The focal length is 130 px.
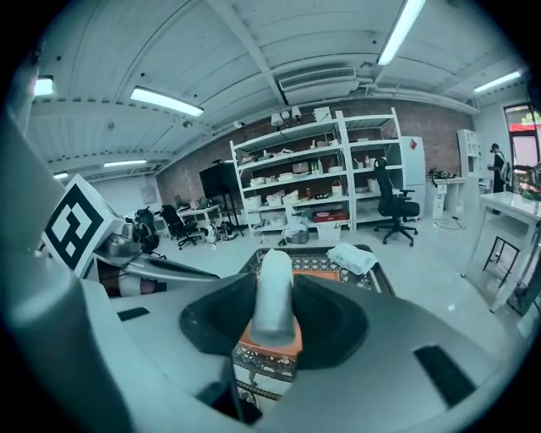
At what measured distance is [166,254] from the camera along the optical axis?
92.87 inches

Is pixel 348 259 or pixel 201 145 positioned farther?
pixel 201 145

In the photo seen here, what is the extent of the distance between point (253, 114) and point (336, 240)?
306.7cm

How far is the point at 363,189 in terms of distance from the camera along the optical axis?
1965 millimetres

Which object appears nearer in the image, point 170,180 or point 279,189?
point 279,189

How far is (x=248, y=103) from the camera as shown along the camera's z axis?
2235mm

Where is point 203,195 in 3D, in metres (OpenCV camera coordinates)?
(-2.148, -0.488, 3.541)

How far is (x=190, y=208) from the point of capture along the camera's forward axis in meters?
3.627

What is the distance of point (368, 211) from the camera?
7.223 ft

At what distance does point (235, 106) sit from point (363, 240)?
11.620 feet

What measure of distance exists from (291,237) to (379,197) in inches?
80.64

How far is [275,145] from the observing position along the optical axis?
2569mm

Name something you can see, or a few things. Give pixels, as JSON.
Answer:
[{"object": "box", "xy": [269, 347]}, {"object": "office chair", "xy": [395, 206]}]

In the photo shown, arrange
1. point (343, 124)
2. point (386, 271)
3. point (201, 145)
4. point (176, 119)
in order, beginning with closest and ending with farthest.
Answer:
point (386, 271) < point (343, 124) < point (176, 119) < point (201, 145)

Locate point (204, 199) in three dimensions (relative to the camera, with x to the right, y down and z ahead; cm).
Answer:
(-190.5, -35.0, 323.4)

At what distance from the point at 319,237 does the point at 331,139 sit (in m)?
1.901

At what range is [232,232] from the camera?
2769mm

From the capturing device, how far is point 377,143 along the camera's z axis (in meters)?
1.536
